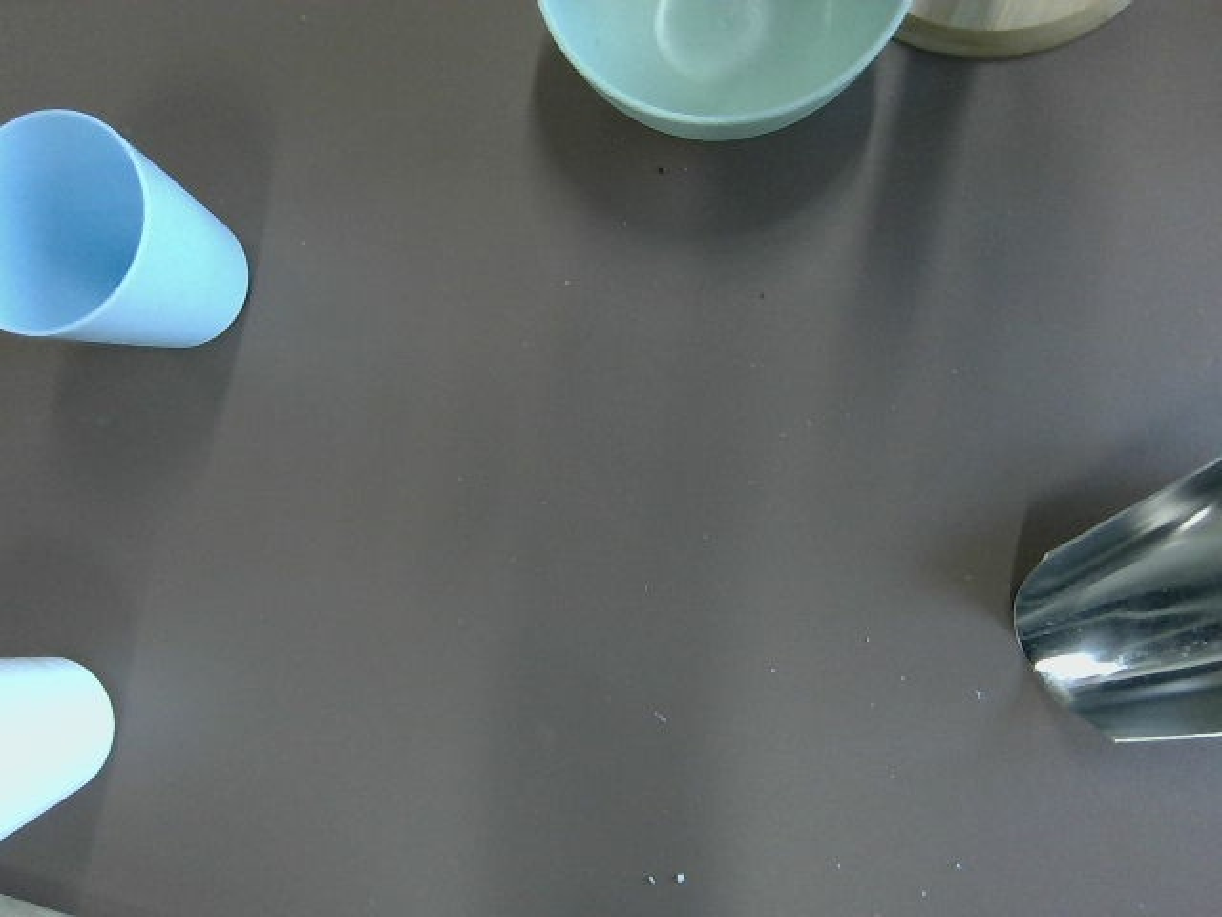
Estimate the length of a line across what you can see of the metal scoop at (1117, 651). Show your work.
True size ≈ 8.1 cm
Endpoints: (1117, 514), (1117, 740)
Size in pixels = 740 - 514 = 226 px
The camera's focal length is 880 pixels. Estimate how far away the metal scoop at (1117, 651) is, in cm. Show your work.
Distance = focal length * true size / size in pixels = 880 * 8.1 / 226 = 31.5 cm
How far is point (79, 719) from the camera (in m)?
0.346
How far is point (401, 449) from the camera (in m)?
0.360
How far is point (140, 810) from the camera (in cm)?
36.5
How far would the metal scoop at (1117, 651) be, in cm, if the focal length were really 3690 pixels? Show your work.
Distance = focal length * true size / size in pixels = 3690 * 8.1 / 226 = 132.3 cm
